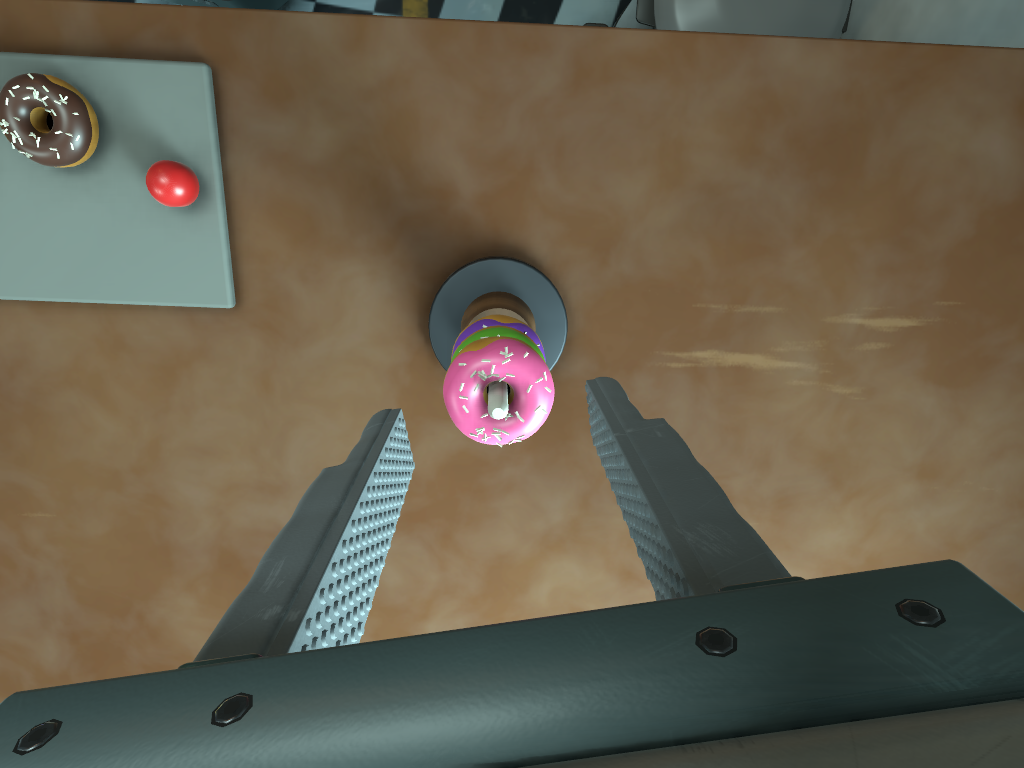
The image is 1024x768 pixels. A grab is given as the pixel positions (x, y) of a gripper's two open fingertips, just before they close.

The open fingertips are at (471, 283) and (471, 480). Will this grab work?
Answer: Yes

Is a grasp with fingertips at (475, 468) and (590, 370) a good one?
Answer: No

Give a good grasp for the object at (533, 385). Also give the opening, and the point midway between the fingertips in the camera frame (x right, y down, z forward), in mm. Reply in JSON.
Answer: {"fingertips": [[419, 387], [577, 387]], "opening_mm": 68, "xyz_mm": [-6, 2, 245]}

